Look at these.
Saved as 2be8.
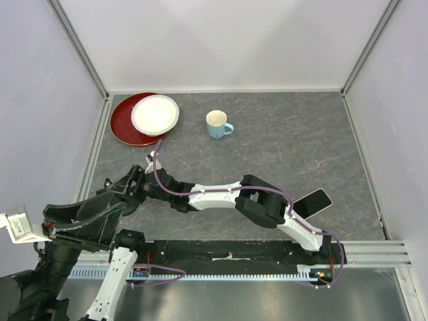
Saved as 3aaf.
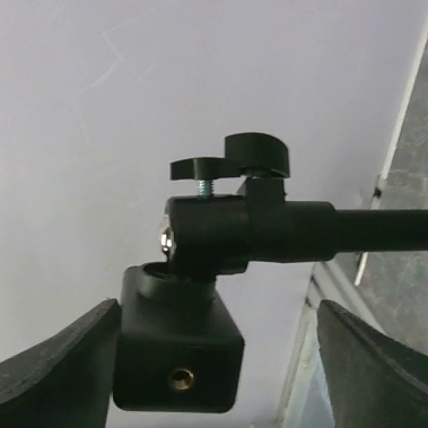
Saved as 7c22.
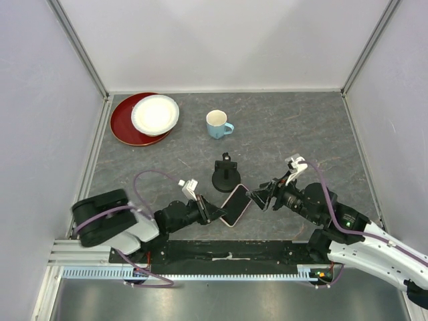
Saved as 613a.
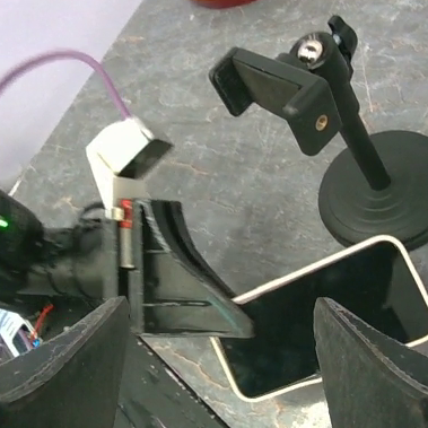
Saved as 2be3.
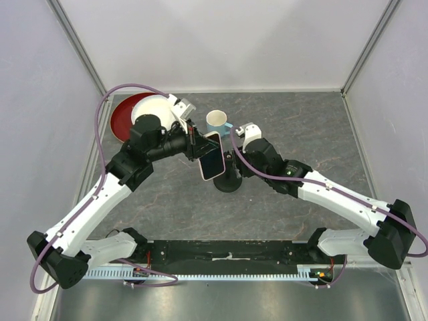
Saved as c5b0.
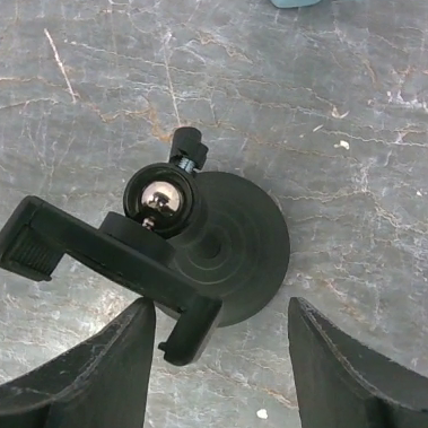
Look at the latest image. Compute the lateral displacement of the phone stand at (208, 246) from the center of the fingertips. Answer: 1.0 centimetres to the left.
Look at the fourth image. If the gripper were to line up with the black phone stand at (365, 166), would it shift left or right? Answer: Right.
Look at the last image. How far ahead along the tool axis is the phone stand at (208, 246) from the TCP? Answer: 11.4 centimetres.
